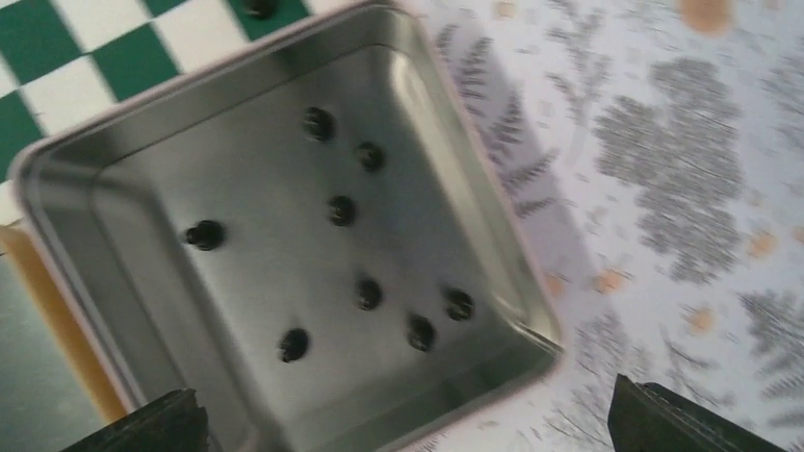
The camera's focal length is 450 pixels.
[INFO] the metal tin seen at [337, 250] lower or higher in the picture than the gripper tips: higher
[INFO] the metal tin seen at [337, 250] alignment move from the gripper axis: left by 4.4 centimeters / down by 2.9 centimeters
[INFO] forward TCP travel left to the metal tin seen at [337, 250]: 14.3 centimeters
